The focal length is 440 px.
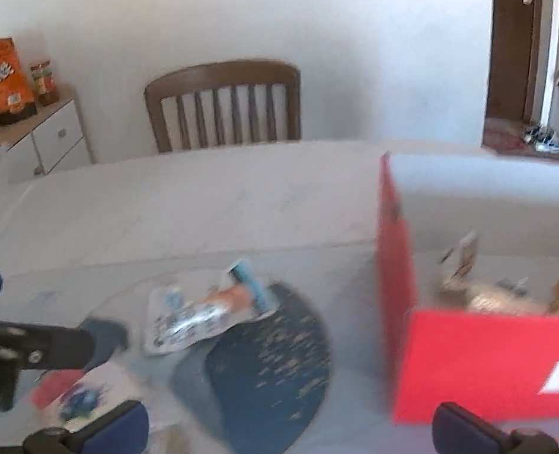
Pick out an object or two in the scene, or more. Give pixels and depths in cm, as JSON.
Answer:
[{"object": "round blue mat", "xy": [267, 377], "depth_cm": 32.5}, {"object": "wooden chair", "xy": [225, 101], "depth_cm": 132.2}, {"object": "blueberry-print packet", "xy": [83, 398], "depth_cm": 26.7}, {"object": "white snack packet", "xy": [198, 312], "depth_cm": 37.7}, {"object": "silvery wrapper", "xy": [497, 300], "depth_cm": 30.5}, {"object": "red cardboard box", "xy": [539, 365], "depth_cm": 22.5}]

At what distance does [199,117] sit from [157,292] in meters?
1.026

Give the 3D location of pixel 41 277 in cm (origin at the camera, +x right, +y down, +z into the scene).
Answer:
(-28.5, 5.0, 47.2)

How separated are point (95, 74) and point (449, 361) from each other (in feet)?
4.472

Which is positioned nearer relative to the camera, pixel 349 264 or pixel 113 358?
pixel 113 358

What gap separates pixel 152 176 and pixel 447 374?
539 mm

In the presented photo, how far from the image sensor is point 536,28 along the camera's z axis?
8.304ft

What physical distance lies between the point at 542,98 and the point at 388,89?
2.128 m

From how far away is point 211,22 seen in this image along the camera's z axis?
1.199 m

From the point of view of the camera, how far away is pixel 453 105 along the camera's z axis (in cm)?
132.4

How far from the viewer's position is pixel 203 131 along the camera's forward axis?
1.357m

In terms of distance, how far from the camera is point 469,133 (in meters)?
1.370

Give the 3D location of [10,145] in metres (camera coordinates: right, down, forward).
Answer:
(-0.661, -0.228, 0.937)

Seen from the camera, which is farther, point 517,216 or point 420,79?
point 420,79

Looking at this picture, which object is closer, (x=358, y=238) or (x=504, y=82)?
(x=358, y=238)

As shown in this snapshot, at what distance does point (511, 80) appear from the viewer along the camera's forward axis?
279.1 cm

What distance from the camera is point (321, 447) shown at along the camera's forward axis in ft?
0.884

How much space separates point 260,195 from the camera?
0.575m
